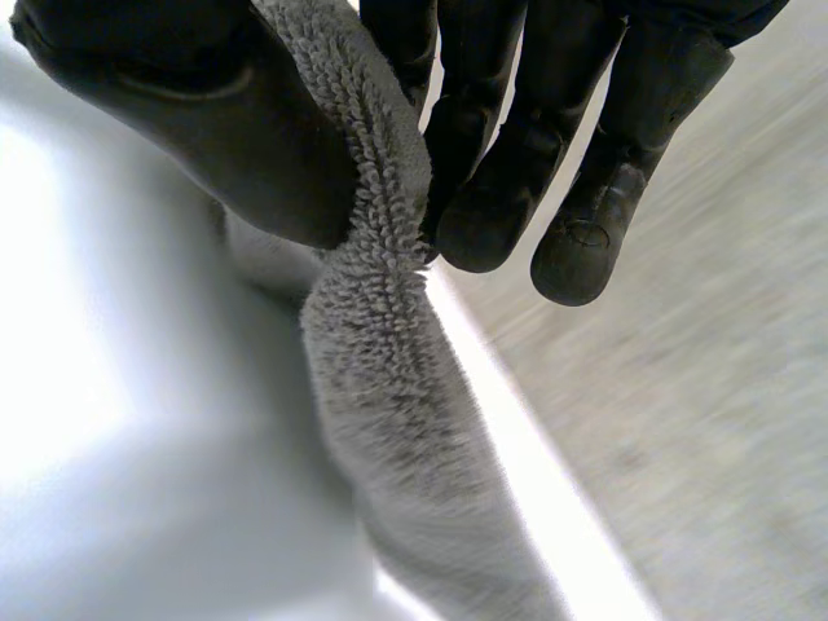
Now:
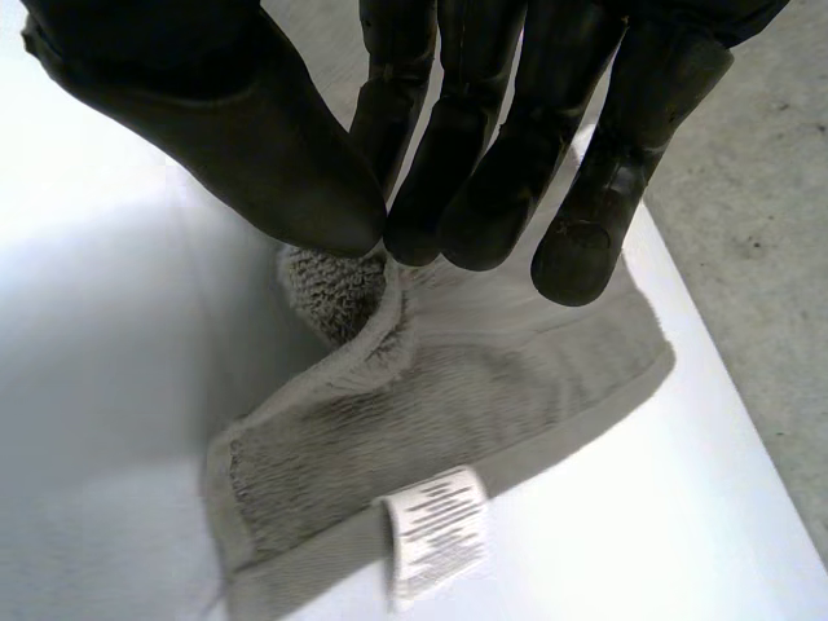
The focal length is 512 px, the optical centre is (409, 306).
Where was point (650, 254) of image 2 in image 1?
[544, 474]
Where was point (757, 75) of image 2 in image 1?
[603, 311]
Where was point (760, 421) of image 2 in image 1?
out of view
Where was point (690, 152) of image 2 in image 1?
[563, 373]
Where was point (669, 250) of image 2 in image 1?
[561, 464]
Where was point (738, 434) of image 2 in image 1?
out of view
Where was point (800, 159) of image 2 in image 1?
[651, 381]
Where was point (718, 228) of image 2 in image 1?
[600, 442]
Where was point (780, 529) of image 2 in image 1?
out of view
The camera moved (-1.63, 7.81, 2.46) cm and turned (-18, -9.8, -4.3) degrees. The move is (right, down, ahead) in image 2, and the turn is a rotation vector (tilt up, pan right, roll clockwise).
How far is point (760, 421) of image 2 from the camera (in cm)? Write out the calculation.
In image 1: out of view, so can't triangulate
Estimated depth ≈ 53.2 cm
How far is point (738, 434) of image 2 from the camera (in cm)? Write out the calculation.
In image 1: out of view, so can't triangulate
Estimated depth ≈ 50.0 cm
